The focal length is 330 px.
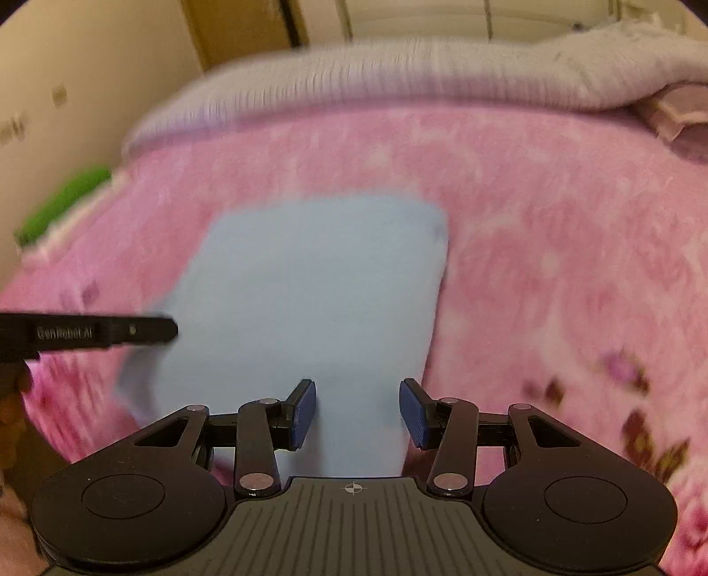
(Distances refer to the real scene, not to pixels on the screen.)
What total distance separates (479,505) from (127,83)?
205.9 centimetres

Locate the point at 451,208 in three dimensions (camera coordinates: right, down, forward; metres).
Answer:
(0.110, -0.111, 0.342)

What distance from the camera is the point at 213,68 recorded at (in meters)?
1.547

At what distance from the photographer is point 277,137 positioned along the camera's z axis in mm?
609

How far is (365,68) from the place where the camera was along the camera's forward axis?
1.936 feet

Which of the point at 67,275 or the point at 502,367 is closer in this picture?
the point at 502,367

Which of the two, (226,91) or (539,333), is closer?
(539,333)

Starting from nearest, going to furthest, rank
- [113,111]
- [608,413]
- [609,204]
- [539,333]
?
[608,413] < [539,333] < [609,204] < [113,111]

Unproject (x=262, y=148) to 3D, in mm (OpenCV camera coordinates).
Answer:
(-173, -314, 577)

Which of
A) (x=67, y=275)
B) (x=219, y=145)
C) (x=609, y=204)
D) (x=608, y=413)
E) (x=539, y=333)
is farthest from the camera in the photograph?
(x=219, y=145)

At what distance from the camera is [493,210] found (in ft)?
1.078

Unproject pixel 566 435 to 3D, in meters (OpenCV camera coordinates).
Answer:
(0.056, 0.033, 0.068)

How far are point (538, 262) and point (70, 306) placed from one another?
22.87 inches

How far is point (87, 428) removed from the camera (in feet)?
0.705

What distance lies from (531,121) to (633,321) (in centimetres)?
51.4

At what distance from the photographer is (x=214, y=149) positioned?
64.5cm

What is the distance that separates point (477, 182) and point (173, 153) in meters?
0.765

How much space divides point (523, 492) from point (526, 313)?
20.4 cm

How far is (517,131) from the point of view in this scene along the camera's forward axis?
484mm

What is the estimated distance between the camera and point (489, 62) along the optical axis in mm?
565

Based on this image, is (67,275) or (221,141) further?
(221,141)

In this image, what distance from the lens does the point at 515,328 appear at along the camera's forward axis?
220 mm
